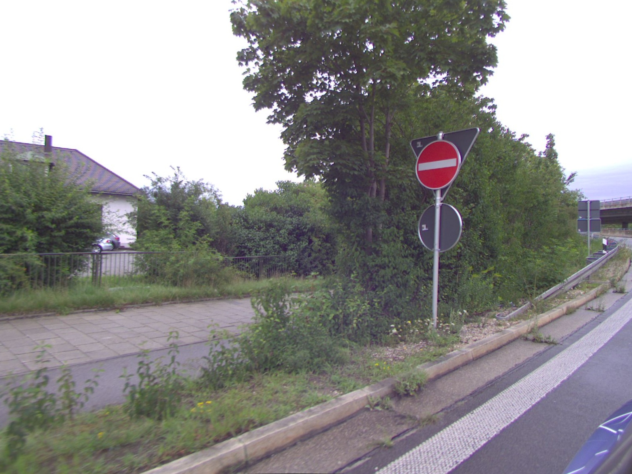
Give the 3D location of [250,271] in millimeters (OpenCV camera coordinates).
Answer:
(-2449, 1231, 14460)

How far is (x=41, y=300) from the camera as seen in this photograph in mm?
6997

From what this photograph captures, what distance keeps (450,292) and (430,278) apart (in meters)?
0.62

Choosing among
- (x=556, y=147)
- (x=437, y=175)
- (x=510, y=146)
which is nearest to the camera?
(x=437, y=175)

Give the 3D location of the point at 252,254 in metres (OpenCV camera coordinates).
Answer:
(-2.37, 0.63, 14.52)

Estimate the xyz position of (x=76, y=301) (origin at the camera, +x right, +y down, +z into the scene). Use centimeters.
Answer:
(-467, 122, 745)

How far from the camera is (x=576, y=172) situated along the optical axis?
2107 centimetres

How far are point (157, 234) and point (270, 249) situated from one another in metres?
4.59

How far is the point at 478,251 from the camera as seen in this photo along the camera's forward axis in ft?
29.8

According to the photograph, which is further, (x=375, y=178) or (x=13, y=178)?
(x=13, y=178)

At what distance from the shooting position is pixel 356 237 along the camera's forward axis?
6.95 meters

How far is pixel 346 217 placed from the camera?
259 inches

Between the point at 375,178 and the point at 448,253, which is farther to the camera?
the point at 448,253

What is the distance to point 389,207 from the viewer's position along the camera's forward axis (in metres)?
7.30

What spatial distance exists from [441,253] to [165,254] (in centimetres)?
684

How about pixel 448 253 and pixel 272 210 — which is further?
pixel 272 210

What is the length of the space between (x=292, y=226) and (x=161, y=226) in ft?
17.6

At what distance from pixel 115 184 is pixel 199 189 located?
26705 mm

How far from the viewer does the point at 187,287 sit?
32.4 feet

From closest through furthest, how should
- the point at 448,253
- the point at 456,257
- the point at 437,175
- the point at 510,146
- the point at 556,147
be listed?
the point at 437,175 < the point at 448,253 < the point at 456,257 < the point at 510,146 < the point at 556,147

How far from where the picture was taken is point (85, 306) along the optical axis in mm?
7541

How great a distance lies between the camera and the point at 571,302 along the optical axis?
27.2 feet

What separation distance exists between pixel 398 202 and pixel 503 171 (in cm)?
537
